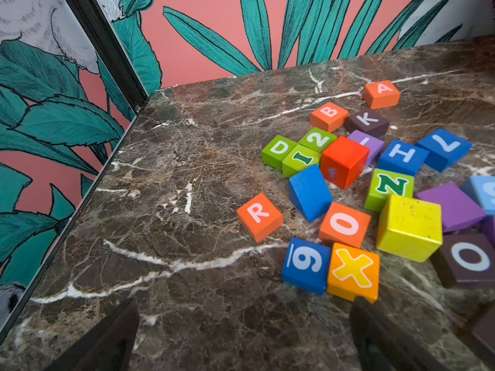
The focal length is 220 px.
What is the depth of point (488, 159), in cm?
19.0
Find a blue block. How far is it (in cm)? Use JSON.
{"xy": [309, 256], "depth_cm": 15.5}
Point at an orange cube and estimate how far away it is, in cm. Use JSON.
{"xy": [260, 216], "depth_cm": 18.3}
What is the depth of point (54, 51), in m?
0.305
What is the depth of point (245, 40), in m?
0.369
